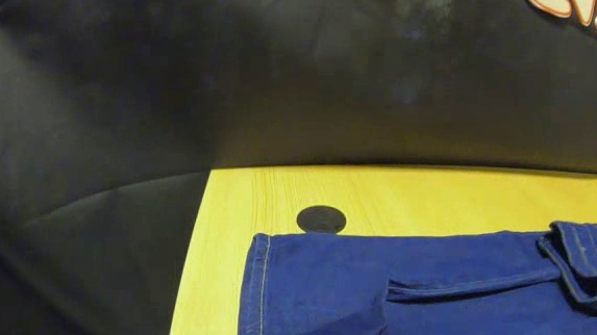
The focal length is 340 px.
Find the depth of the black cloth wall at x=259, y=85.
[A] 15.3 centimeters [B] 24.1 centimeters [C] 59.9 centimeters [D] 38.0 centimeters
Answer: [D]
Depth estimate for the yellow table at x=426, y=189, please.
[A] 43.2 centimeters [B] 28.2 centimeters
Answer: [A]
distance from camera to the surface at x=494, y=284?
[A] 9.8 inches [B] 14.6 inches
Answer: [A]
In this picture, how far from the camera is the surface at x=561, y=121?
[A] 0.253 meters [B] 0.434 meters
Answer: [B]
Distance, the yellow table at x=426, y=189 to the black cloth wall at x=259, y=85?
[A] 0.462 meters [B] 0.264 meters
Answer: [B]
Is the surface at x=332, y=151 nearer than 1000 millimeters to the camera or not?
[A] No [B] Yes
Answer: [B]
